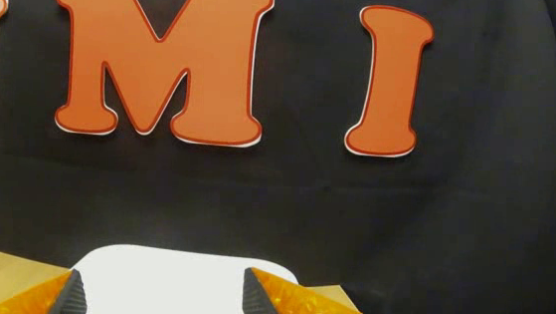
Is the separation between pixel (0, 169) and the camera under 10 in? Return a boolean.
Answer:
false
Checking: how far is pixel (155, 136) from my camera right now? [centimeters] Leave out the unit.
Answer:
48.9
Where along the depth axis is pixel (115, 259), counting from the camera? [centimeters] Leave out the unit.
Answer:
26.8
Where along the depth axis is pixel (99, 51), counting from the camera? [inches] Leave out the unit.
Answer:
16.6
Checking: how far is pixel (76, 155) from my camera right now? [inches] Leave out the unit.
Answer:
18.7
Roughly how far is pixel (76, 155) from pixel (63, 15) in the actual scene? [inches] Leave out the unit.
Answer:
11.3
